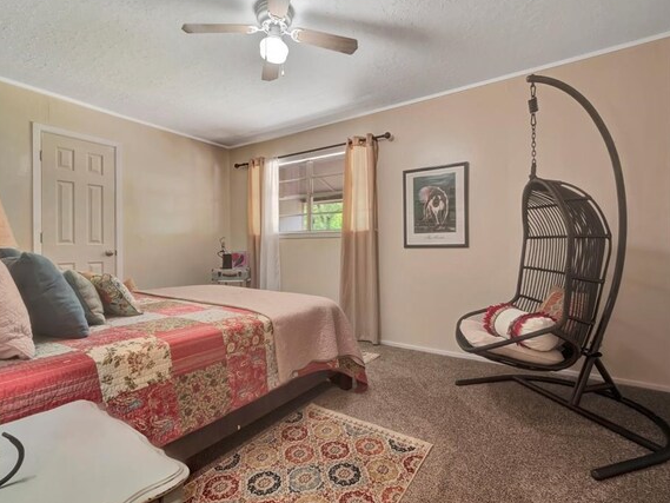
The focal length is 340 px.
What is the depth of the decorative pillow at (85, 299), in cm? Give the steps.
Opposite edges: (73, 270), (101, 325)
Physical size ≈ 33.2 cm
Size in the image = √((101 - 73)² + (325 - 270)²) = 62 px
Depth = focal length · physical size / size in the image = 340 · 33.2 / 62 = 182.1 cm
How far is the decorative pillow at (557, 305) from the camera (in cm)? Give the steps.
Opposite edges: (541, 304), (587, 303)
Physical size ≈ 28.6 cm
Size in the image = √((587 - 541)² + (304 - 303)²) = 46 px
Depth = focal length · physical size / size in the image = 340 · 28.6 / 46 = 211.4 cm
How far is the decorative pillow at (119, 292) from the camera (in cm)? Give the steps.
Opposite edges: (88, 276), (142, 313)
Physical size ≈ 38.9 cm
Size in the image = √((142 - 88)² + (313 - 276)²) = 65 px
Depth = focal length · physical size / size in the image = 340 · 38.9 / 65 = 203.5 cm
